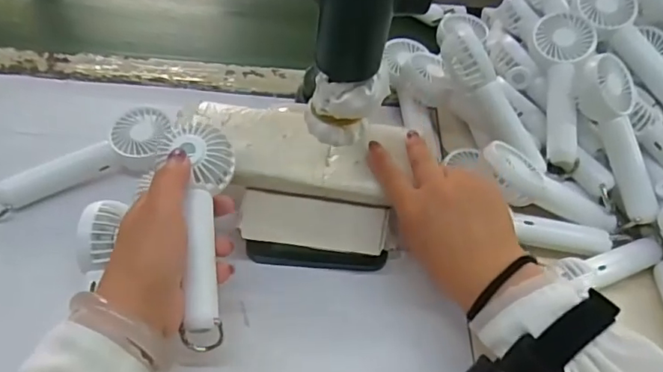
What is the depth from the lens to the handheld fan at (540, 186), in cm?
45.8
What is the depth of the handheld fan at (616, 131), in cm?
46.6
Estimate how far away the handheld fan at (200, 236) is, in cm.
36.9
